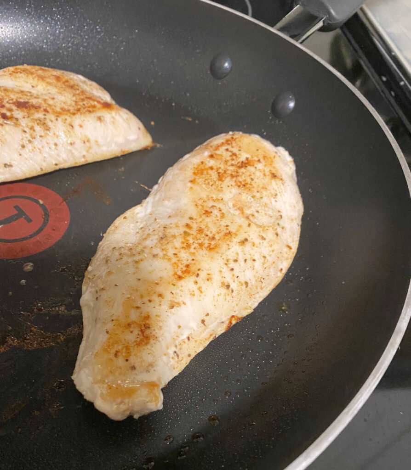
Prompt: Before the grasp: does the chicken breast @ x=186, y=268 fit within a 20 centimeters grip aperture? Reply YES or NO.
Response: YES.

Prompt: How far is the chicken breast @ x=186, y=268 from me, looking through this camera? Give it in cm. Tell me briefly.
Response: Around 33.1 centimeters.

